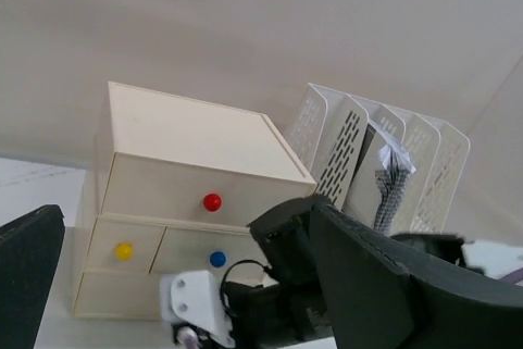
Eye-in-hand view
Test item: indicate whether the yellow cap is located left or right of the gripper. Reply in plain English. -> left
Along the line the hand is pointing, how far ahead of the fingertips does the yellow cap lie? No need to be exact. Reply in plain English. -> 13 cm.
